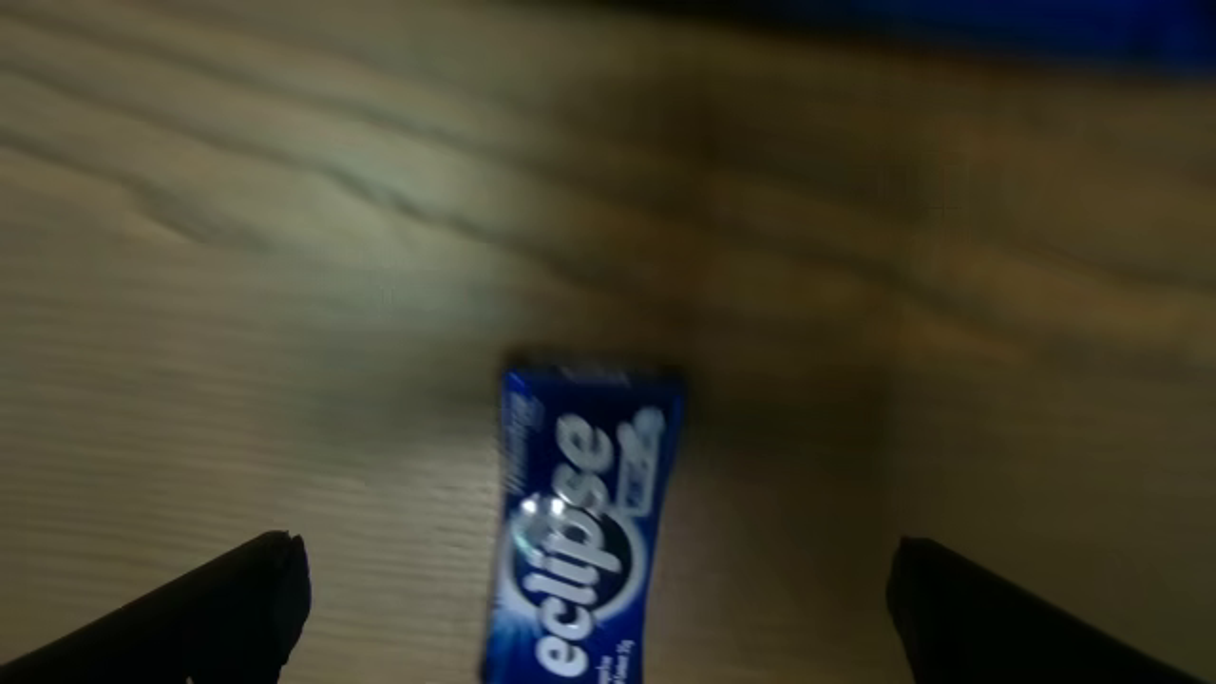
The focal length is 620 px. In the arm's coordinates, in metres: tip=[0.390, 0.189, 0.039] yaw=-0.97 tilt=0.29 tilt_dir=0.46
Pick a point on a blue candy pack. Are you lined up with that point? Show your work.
Blue candy pack: at (578, 523)
Where the gripper would land: (602, 475)
Offset right in the image ≈ -0.005 m
Offset up in the image ≈ -0.010 m
Image right, in the arm's axes = (cos(yaw), sin(yaw)) = (cos(-0.97), sin(-0.97)) = (0.565, -0.825)
Image up, in the arm's axes = (-sin(yaw), cos(yaw)) = (0.825, 0.565)
Move = offset right * image right + offset up * image up = -0.005 * (0.565, -0.825) + (-0.010) * (0.825, 0.565) = (-0.011, -0.002) m
Target = tip + move = (0.390, 0.189) + (-0.011, -0.002) = (0.379, 0.187) m
Length of the move = sqrt((-0.011)^2 + (-0.002)^2) = 0.011 m
Lined up (within 0.02 m)? 0.011 < 0.02, so yes
